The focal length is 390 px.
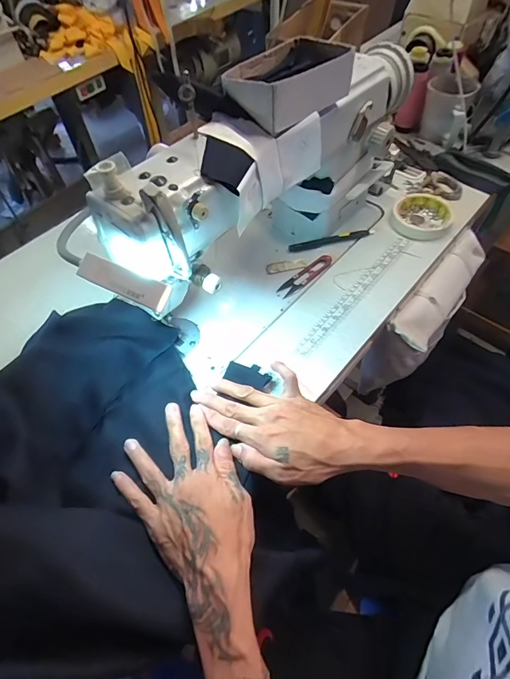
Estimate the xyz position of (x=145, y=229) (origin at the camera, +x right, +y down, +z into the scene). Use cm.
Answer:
(-9.7, -9.7, 34.0)

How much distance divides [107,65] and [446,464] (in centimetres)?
136.2

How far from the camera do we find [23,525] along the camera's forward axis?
13.96 inches

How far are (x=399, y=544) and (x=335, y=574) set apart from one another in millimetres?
195

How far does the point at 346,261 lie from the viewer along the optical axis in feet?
1.952

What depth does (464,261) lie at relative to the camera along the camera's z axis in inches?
24.72

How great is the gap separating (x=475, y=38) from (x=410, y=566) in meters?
1.094

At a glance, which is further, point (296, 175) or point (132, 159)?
point (132, 159)

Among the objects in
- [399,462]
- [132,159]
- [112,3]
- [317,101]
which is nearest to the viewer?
[399,462]

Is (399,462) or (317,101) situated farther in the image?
(317,101)

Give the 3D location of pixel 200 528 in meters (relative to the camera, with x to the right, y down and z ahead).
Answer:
(-0.050, 0.173, 0.351)

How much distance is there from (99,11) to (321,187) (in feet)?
3.817

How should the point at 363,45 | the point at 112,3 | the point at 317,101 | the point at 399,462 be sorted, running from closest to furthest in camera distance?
the point at 399,462
the point at 317,101
the point at 363,45
the point at 112,3

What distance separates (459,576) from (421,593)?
2.27 inches

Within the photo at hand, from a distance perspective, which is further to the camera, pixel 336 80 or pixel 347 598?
pixel 347 598

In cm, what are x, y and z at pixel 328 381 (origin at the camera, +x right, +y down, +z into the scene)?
(11.4, 6.5, 59.7)

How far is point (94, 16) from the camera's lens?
118.1 cm

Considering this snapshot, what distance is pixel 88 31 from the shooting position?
1.160 m

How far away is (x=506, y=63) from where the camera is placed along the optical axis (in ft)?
2.154

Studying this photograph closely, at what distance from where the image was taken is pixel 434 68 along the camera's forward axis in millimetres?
743

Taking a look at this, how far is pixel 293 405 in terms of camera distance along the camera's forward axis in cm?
42.8

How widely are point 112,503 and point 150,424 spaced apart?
90 mm

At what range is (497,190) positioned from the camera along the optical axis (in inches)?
26.38
